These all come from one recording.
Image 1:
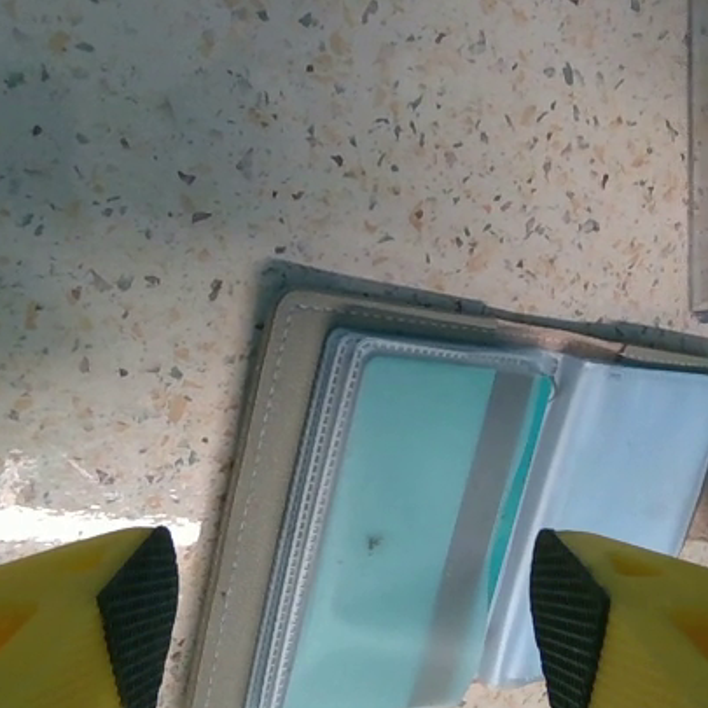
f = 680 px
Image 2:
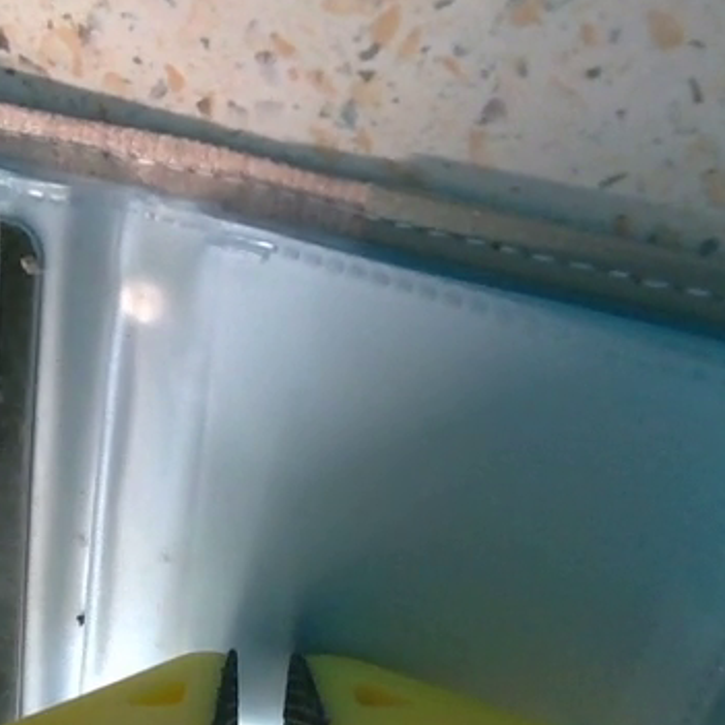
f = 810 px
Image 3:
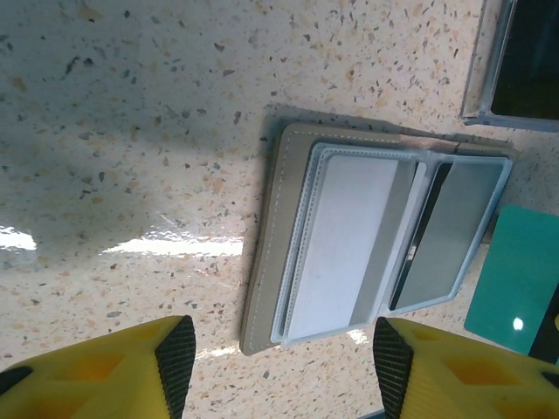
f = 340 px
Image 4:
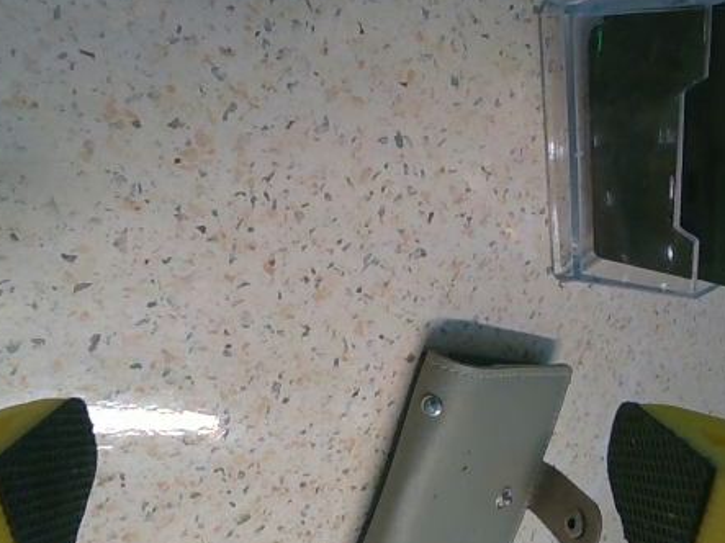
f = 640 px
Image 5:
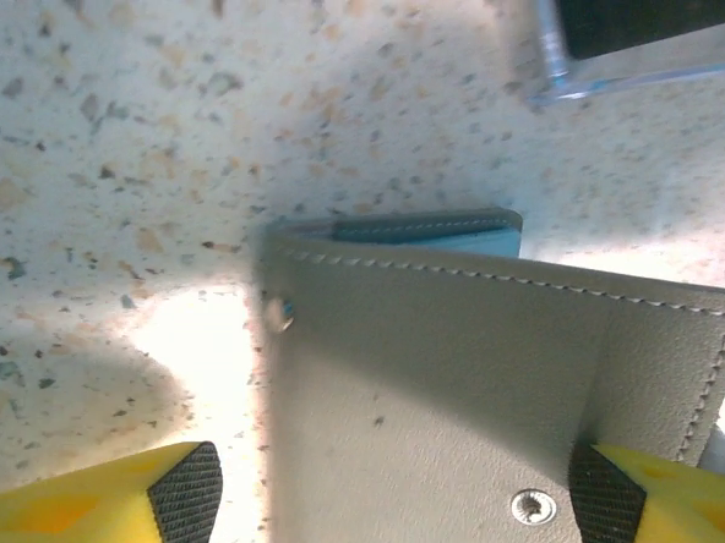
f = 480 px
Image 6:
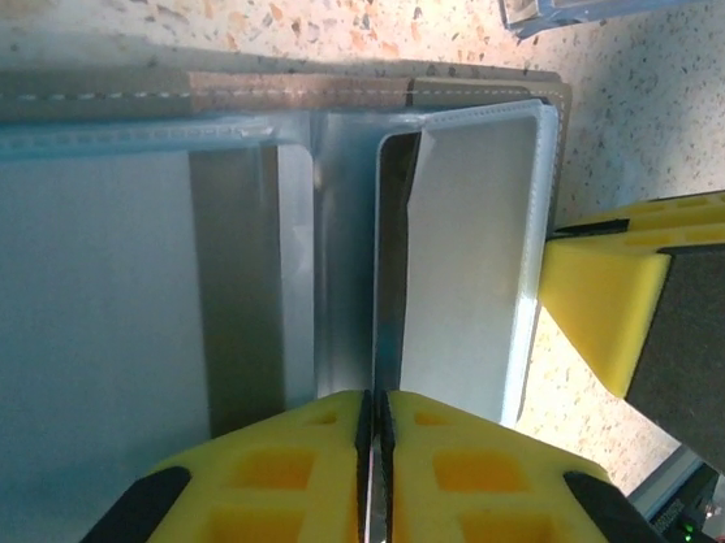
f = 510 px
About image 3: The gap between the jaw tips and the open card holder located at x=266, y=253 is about 4.4 centimetres.
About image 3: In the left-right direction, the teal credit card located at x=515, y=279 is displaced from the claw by 13.0 centimetres right.
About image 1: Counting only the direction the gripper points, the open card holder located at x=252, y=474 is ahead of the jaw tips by 4.0 centimetres.
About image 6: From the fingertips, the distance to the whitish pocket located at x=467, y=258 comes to 4.0 centimetres.
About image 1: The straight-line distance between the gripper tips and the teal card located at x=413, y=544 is 6.3 centimetres.
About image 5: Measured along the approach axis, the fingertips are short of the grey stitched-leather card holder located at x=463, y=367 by 0.9 centimetres.
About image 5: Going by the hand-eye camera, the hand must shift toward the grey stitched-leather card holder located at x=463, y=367 up.
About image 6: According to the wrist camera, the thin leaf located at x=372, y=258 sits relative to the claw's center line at 2.5 centimetres up.
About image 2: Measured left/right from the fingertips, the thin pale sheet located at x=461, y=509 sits 1.9 centimetres right.
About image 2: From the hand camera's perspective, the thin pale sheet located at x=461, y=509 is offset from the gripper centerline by 2.6 centimetres up.
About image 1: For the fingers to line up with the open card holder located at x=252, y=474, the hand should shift 2.0 centimetres left.
